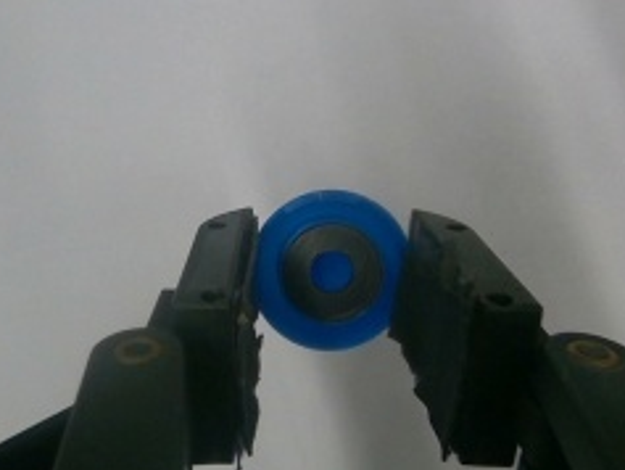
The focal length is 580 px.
Q: Find the depth of the small blue round wheel at column 333, row 273.
A: ~103 mm
Q: How far away from the viewer does the spot at pixel column 299, row 442 sit?
A: ~174 mm
Q: Farther one, the spot at pixel column 436, row 260 or the spot at pixel column 199, row 175?
A: the spot at pixel column 199, row 175
Q: depth of the spot at pixel column 262, row 447
A: ~173 mm
